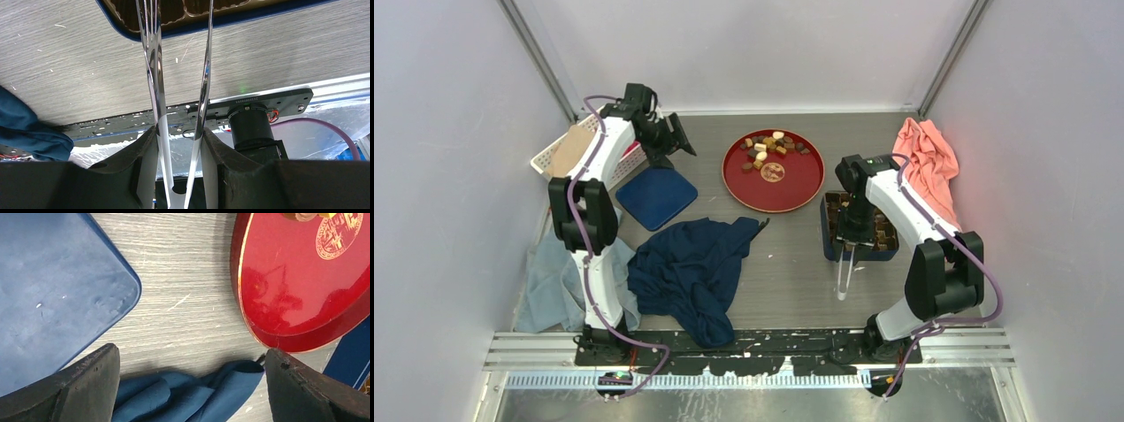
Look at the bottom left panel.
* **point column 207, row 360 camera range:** 353 millimetres.
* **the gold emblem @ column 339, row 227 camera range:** 333 millimetres.
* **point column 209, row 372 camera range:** 365 millimetres.
